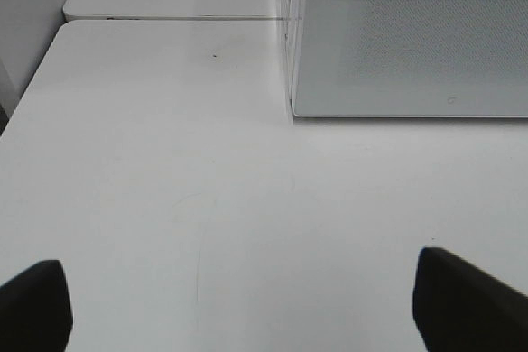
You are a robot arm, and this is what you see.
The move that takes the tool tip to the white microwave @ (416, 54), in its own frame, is 0.18 meters right, 0.04 meters up and 0.37 meters forward.
